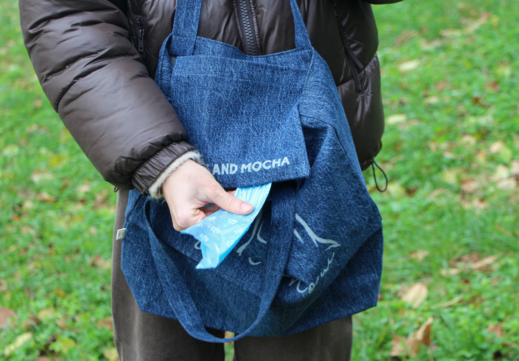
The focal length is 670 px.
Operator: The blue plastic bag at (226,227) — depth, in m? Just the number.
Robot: 0.80
